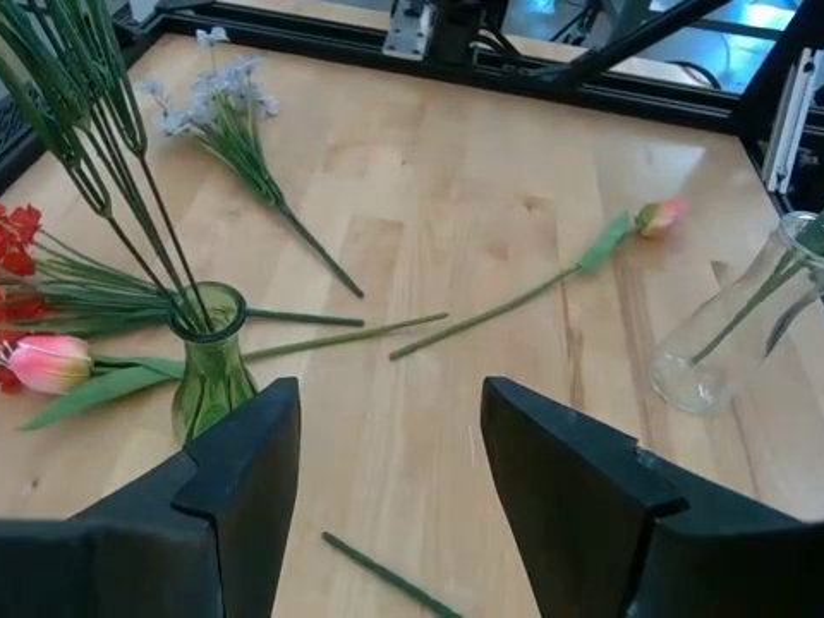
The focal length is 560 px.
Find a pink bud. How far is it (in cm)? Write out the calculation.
Pixel: (661, 218)
Endpoints: (636, 225), (683, 213)
Size in pixels = sqrt((683 - 636)^2 + (225 - 213)^2) = 49 px
Actual size ≈ 4.3 cm
Depth = focal length * actual size / size in pixels = 560 * 4.3 / 49 = 49.1 cm
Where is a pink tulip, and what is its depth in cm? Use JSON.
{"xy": [45, 363], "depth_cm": 33.6}
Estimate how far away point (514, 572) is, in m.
0.31
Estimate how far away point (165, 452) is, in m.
0.34
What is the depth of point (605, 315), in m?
0.46
